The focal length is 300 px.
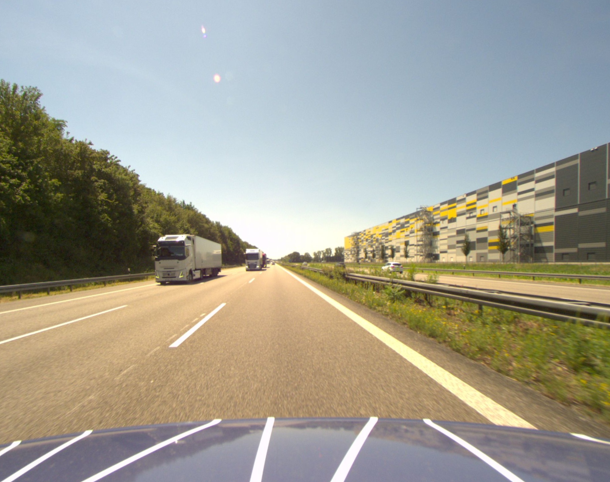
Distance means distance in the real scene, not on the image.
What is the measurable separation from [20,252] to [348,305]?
75.0ft

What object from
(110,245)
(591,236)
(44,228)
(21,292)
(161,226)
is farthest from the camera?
(591,236)

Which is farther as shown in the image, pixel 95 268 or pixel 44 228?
pixel 95 268

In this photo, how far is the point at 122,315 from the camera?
9282 mm

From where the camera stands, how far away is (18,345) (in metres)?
5.78

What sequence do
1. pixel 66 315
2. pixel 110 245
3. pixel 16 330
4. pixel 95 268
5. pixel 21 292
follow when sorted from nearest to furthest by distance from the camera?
pixel 16 330
pixel 66 315
pixel 21 292
pixel 95 268
pixel 110 245

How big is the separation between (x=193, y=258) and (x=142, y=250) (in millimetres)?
23211

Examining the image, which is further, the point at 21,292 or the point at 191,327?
the point at 21,292

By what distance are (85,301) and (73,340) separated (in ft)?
28.6

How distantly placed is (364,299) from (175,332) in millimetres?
7367

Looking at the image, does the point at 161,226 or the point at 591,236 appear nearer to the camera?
the point at 161,226

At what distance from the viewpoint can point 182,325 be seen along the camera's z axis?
7.80 metres

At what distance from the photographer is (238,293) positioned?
15.8m

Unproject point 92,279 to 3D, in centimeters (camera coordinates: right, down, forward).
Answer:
(-1845, 328, 2416)

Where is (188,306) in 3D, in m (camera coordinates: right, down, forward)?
(-4.47, 2.51, 10.94)

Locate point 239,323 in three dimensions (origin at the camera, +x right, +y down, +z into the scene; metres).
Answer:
(-1.81, 2.25, 7.92)

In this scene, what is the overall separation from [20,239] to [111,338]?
1945 centimetres

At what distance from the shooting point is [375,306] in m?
10.2

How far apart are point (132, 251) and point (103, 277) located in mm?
8923

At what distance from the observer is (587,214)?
84.3m

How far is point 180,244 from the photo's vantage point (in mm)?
22492

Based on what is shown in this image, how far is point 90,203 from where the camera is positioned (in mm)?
26849

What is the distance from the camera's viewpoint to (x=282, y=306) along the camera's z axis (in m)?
10.8
